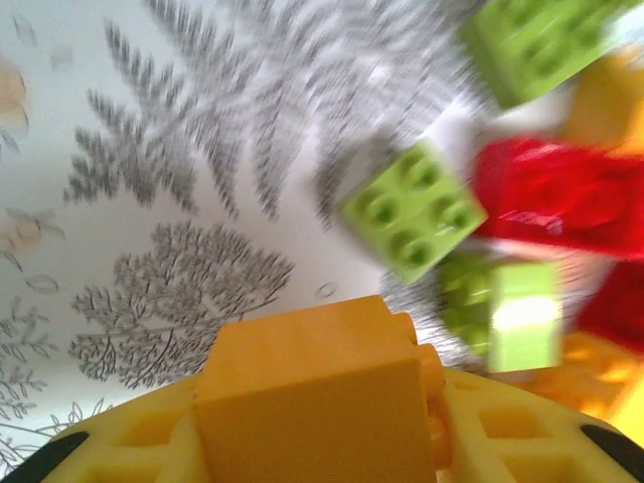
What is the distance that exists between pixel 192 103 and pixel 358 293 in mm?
83

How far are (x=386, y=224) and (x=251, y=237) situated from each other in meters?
0.046

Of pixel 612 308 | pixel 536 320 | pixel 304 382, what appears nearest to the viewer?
pixel 304 382

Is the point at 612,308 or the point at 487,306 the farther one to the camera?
the point at 612,308

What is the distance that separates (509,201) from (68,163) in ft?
0.445

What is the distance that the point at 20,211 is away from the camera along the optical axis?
121 mm

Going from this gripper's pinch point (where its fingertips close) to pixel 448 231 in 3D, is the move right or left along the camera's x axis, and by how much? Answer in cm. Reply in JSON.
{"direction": "right", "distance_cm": 3.5}

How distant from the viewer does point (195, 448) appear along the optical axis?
62 millimetres

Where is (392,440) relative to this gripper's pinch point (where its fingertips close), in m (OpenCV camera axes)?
(0.010, 0.001, -0.025)

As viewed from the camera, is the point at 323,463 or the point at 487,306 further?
the point at 487,306

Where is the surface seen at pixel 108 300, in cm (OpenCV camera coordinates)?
(-7.1, 1.9, 12.7)

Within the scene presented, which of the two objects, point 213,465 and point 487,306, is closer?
point 213,465

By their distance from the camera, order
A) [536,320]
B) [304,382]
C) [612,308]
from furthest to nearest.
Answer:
[612,308] → [536,320] → [304,382]

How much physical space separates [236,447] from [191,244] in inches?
2.99

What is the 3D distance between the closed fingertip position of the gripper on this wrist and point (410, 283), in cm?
4.1

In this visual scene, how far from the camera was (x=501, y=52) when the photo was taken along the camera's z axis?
0.378 ft

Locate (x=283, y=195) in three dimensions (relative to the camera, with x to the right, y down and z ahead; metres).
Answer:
(-0.014, -0.015, 0.130)

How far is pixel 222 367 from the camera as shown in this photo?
0.074m

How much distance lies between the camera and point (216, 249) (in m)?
0.129

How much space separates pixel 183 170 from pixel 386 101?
71 millimetres

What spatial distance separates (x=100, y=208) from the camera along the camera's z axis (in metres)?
0.123

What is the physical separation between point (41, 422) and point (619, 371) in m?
0.189

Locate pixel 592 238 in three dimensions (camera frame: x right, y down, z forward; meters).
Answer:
(0.085, -0.001, 0.123)

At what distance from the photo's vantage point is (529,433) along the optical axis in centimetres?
7.0

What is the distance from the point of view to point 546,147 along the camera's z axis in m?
0.116

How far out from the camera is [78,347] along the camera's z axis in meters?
0.127

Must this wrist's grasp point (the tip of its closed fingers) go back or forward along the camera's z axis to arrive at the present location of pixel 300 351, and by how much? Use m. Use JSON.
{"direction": "back", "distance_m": 0.019}
